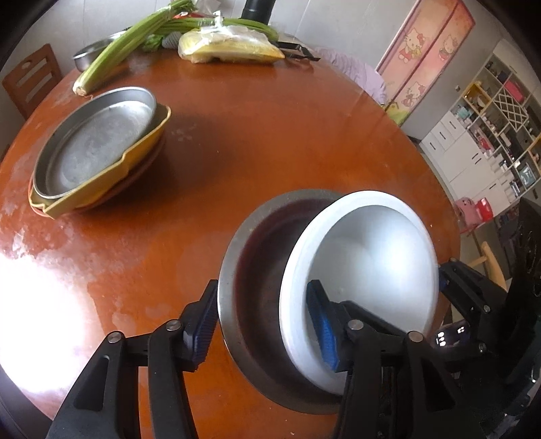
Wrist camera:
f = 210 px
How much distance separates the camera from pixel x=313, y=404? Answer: 73 mm
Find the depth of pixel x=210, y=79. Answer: 265 mm
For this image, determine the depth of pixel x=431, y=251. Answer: 106 mm
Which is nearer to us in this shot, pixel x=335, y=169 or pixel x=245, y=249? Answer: pixel x=245, y=249
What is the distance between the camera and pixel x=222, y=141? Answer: 201 mm
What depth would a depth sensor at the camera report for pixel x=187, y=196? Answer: 163 mm
